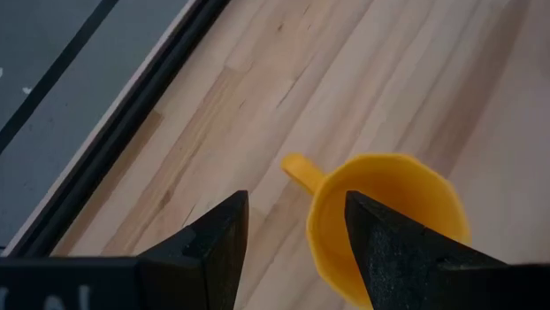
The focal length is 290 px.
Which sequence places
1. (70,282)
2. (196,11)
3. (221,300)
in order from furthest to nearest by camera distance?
(196,11)
(221,300)
(70,282)

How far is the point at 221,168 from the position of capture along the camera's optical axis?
27.2 cm

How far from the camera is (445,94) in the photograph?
26.9 centimetres

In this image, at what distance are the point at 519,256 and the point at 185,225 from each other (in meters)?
0.290

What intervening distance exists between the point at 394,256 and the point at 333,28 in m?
0.270

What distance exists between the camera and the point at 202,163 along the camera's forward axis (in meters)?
0.274

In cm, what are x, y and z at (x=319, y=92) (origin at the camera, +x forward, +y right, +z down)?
(27.9, 4.4, -6.1)

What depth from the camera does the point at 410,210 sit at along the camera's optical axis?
20.3 cm

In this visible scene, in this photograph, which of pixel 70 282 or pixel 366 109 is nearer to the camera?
pixel 70 282

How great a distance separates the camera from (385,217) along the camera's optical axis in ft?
0.267

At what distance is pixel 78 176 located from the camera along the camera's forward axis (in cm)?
26.5

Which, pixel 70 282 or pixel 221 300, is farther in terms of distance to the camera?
pixel 221 300

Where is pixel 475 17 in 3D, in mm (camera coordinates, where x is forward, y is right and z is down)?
(282, 199, -137)

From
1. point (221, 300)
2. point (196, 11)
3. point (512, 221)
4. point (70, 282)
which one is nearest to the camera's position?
point (70, 282)

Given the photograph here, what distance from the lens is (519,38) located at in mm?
274

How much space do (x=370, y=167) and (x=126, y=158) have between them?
22.9 centimetres

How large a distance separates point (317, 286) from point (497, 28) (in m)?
0.300

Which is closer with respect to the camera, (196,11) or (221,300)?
(221,300)

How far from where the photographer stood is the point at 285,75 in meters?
0.286

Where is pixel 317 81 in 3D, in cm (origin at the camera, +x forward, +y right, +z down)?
(28.2, 4.1, -7.3)

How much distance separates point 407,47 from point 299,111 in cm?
12.5

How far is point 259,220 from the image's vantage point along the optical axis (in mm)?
260
